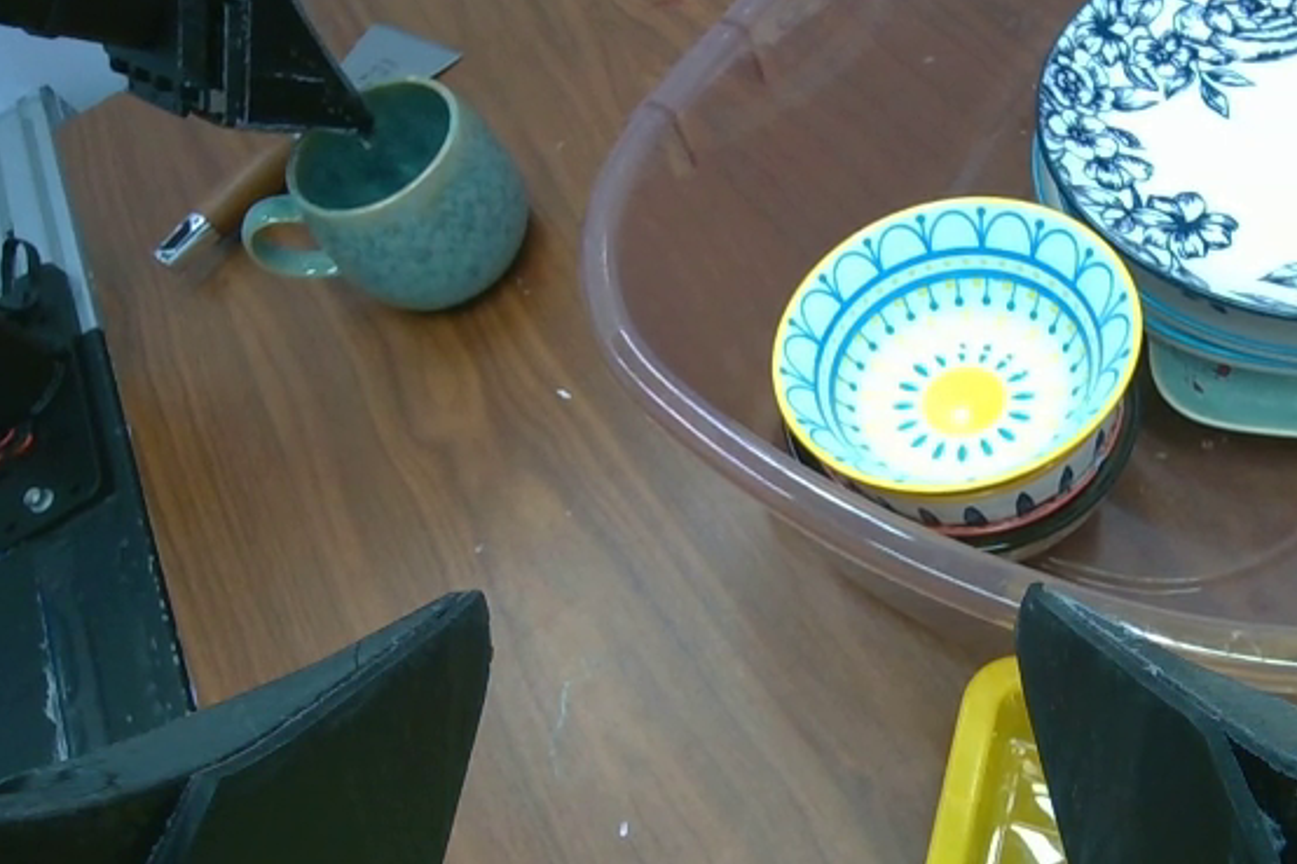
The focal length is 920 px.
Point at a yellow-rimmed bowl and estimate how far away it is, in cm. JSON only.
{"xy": [956, 357], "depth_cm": 35.8}
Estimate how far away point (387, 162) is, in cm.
49.5
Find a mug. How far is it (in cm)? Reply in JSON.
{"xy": [415, 209], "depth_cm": 43.3}
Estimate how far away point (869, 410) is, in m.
0.353
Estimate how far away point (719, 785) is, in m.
0.368
